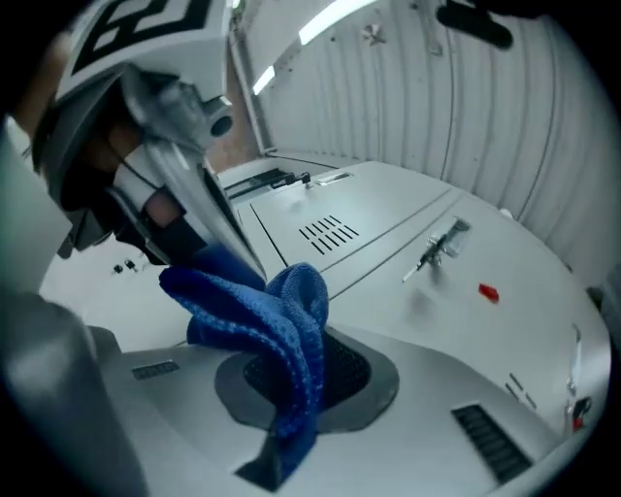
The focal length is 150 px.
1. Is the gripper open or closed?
Closed on a cloth
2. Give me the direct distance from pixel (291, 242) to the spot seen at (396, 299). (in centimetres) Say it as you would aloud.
fourteen centimetres
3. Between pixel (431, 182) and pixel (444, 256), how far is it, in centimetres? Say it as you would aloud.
twenty-seven centimetres
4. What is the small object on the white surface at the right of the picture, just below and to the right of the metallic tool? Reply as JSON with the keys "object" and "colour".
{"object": "small flat piece, exact kind unclear", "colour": "red"}
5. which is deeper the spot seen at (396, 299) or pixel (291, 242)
pixel (291, 242)
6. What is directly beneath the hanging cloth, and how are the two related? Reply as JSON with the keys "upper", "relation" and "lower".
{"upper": "blue cloth", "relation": "over", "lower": "dark recessed panel with a grey rim"}
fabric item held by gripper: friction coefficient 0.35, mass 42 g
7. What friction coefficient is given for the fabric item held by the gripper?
0.35
